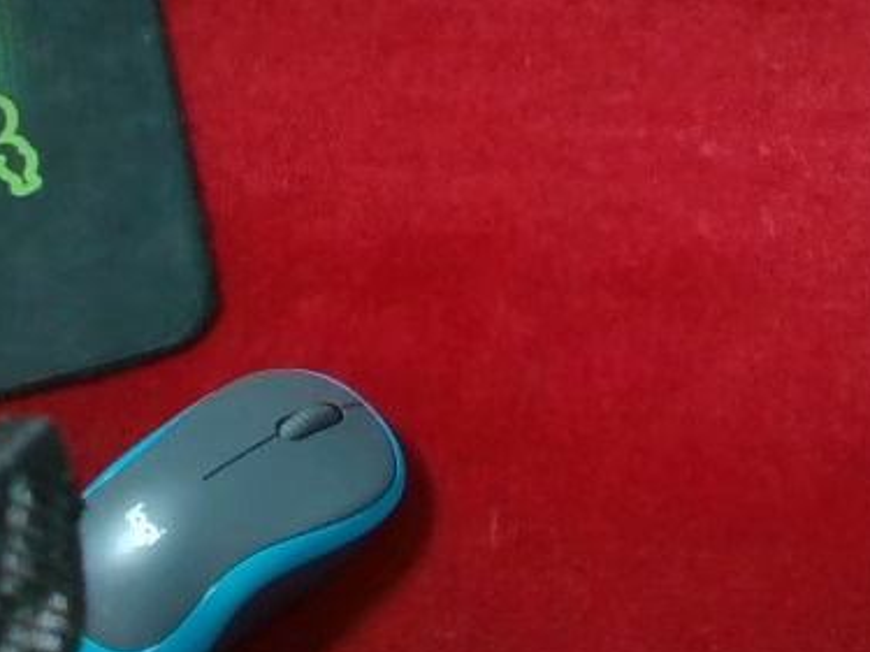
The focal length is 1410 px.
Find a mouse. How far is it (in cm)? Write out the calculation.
Pixel: (272, 476)
Edges: (144, 438), (274, 607)
Size in pixels = √((274 − 144)² + (607 − 438)²) = 213 px
True size ≈ 5.4 cm
Depth = focal length × true size / size in pixels = 1410 × 5.4 / 213 = 35.7 cm
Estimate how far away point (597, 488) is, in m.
0.39
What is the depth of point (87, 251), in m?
0.44
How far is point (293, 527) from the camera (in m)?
0.35
